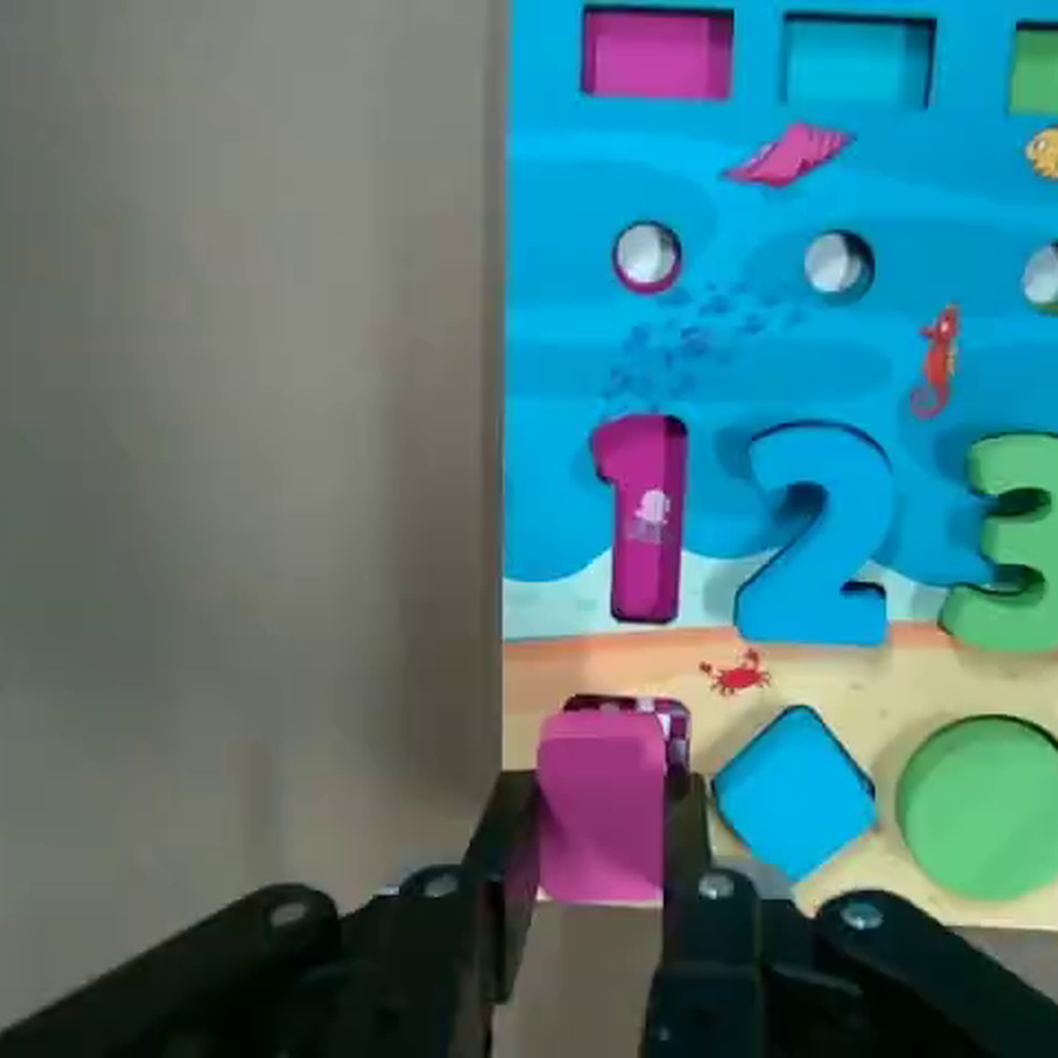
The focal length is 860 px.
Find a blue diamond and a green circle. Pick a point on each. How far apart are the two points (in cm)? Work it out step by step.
Blue diamond: pixel (799, 796), depth ≈ 17.0 cm
Green circle: pixel (992, 810), depth ≈ 16.9 cm
Difference in the image plane ≈ 3.9 cm
Depth difference = 17.0 - 16.9 = 0.1 cm
Total distance = √(difference in the image plane² + depth difference²) = √(3.9² + 0.1²) = 3.9 cm
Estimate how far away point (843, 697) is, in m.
0.17
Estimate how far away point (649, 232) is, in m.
0.16
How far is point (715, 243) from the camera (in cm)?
15.6
